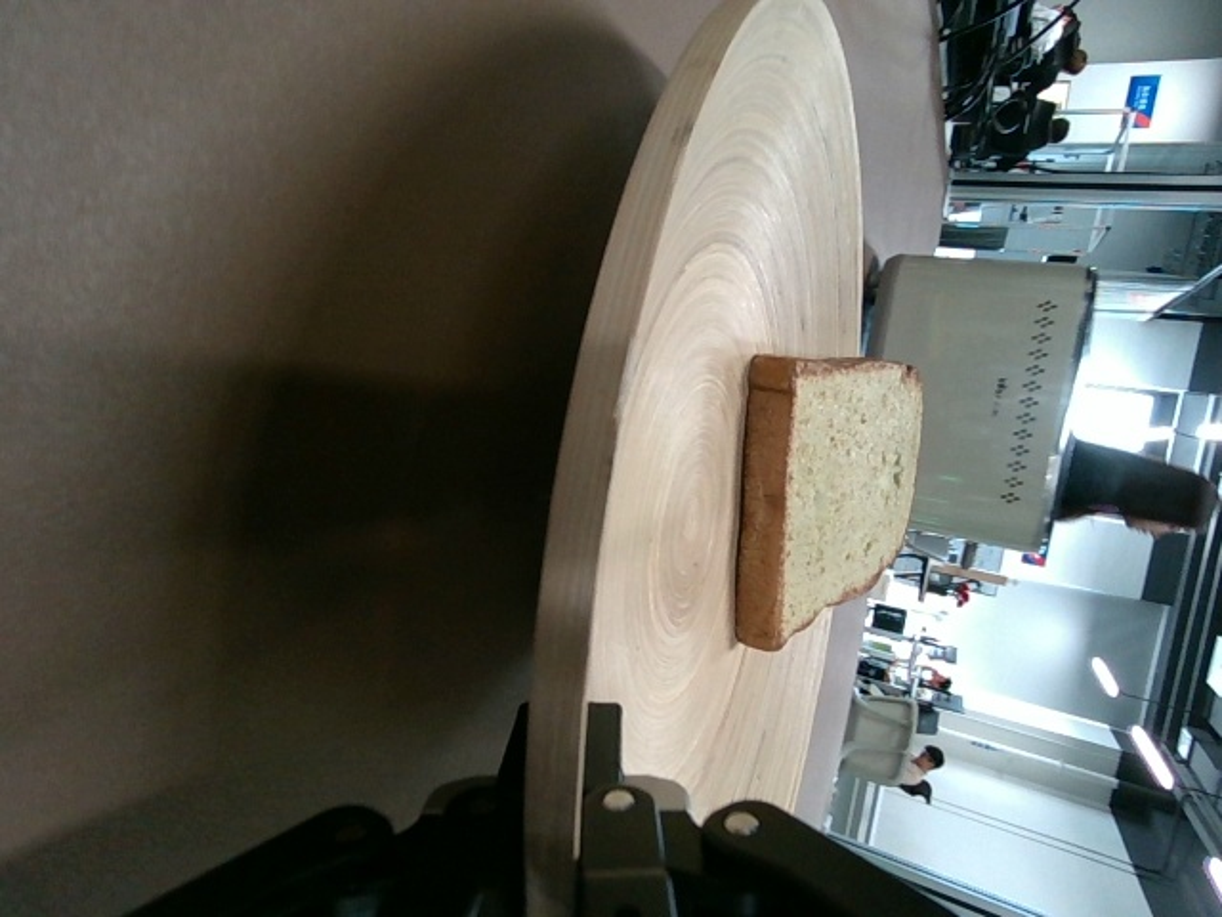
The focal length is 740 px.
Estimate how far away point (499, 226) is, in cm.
17.0
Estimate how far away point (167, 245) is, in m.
0.103
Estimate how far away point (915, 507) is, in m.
0.641
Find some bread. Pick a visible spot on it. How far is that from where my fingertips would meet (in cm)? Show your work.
Where the fingertips would meet: at (570, 746), depth ≈ 16.4 cm
Bread: at (833, 425), depth ≈ 28.1 cm
Forward = object depth - fingertip depth = 28.1 - 16.4 = 11.7 cm
Right of the fingertips ≈ 9.2 cm
Down from the fingertips ≈ -7.8 cm
Distance = √(forward² + right² + down²) = √(11.7² + 9.2² + (-7.8)²) = 16.8 cm
